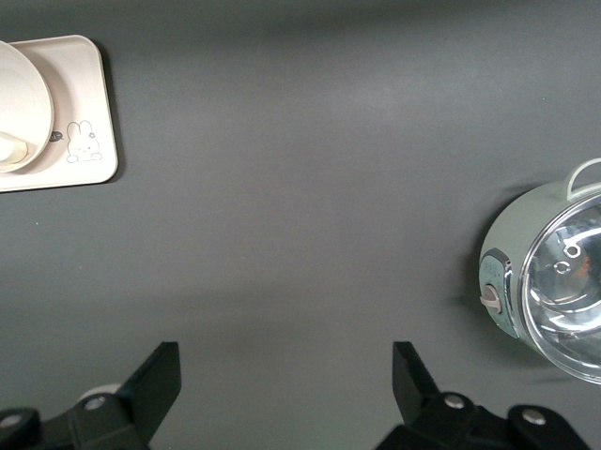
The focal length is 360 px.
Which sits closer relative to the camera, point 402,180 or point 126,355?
point 402,180

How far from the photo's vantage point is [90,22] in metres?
0.55

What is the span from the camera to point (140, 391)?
4.58 inches

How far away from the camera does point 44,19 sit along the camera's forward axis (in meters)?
0.55

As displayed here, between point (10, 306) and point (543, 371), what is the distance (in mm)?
907

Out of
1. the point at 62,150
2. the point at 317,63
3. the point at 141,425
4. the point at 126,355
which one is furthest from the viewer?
the point at 126,355

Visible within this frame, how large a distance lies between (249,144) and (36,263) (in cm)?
42.3

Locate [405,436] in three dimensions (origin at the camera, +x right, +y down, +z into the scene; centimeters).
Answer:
(2.4, 4.9, 8.4)

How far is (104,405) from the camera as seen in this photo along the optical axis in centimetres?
10.6

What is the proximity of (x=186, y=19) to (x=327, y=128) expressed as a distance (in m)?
0.27

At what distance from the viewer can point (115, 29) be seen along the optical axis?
21.61 inches

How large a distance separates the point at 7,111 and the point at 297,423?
706 mm

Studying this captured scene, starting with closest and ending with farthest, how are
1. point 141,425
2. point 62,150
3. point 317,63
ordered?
point 141,425 → point 317,63 → point 62,150

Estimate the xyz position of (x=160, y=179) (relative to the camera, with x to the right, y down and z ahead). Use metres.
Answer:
(-0.228, -0.075, 0.579)

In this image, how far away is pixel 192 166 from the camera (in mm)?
572

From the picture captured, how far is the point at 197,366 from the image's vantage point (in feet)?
2.05

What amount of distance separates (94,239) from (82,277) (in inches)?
2.86

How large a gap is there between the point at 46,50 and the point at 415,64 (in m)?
0.56

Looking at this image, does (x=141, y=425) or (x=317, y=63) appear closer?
(x=141, y=425)

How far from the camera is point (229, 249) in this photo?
58.9 cm

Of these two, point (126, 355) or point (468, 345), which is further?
point (126, 355)

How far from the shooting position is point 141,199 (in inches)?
23.08

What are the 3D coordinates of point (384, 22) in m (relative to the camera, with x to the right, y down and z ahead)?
(0.118, -0.296, 0.521)
